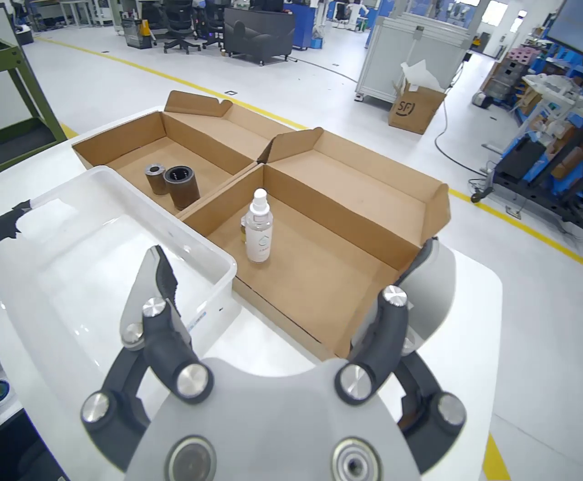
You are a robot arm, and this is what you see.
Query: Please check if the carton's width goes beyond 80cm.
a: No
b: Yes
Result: a
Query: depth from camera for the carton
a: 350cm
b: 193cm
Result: b
